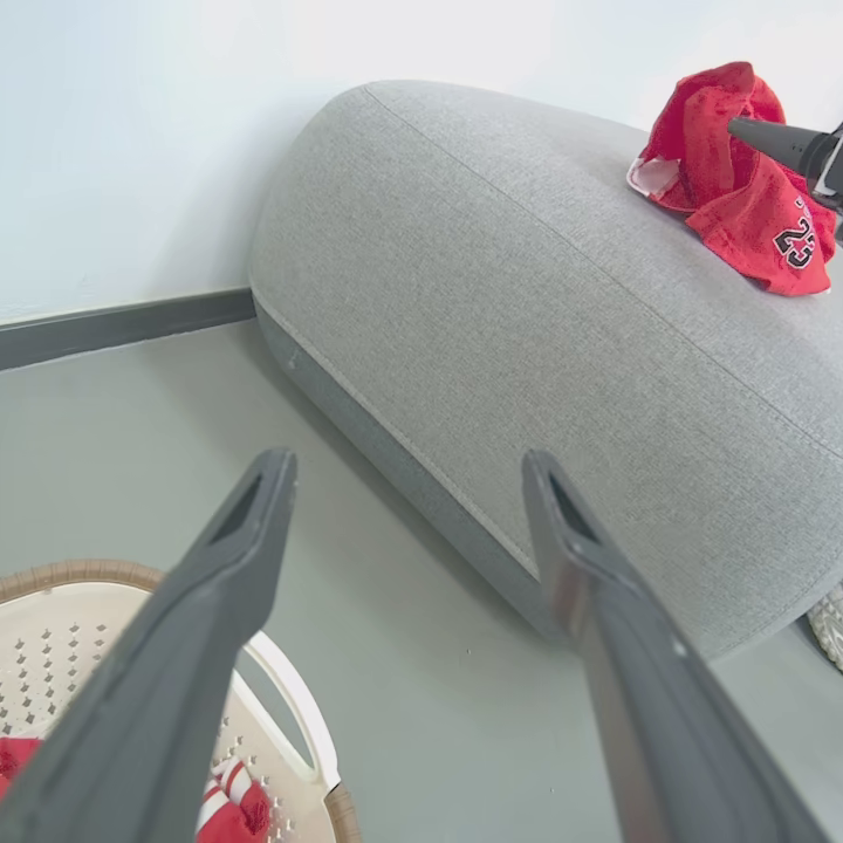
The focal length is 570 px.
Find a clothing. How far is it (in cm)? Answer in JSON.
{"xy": [699, 171], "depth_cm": 41.5}
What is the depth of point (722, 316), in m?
0.385
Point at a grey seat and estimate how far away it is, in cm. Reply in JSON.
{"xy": [507, 314], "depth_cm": 40.9}
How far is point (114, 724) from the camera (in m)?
0.061
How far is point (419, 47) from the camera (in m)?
0.570
